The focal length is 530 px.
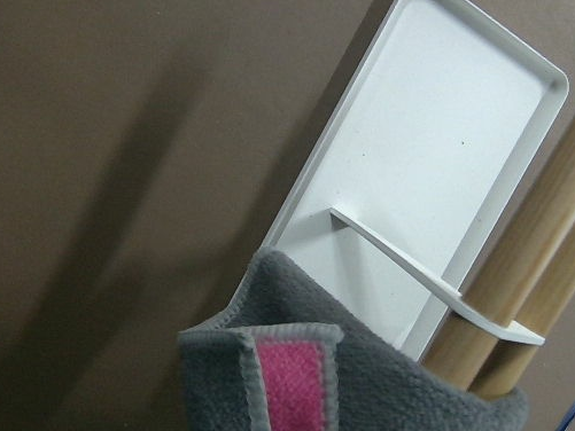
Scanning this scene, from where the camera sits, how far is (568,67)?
283 millimetres

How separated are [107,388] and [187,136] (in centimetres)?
12.8

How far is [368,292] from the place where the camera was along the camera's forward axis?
283mm

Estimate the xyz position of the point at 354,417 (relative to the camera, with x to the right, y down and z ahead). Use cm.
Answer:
(1.8, 5.4, 14.2)

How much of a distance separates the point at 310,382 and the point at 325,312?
3.5cm

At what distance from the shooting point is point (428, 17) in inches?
10.26

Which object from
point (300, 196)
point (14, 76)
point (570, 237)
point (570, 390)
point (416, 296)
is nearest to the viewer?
point (570, 237)

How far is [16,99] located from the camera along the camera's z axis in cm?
23.3

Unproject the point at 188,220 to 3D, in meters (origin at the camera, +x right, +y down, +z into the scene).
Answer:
(-0.047, 0.002, 0.257)

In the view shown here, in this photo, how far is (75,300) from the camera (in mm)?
254

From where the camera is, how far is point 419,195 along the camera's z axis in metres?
0.278

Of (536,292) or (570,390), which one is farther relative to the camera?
(570,390)

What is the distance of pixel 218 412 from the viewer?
14.3 centimetres

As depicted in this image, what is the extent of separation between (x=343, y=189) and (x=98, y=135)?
0.386ft

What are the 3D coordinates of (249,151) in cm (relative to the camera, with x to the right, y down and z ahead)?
(-1.8, -3.1, 25.7)

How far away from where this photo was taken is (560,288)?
0.595 feet

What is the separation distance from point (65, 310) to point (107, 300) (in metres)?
0.018

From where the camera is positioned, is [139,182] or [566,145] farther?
[139,182]

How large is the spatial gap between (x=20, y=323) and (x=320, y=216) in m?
0.149

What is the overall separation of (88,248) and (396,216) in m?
0.151

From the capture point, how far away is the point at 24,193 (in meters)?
0.241

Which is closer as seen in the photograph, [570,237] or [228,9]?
[570,237]

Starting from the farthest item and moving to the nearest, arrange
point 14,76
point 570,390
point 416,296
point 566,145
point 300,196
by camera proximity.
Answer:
point 570,390
point 416,296
point 300,196
point 14,76
point 566,145
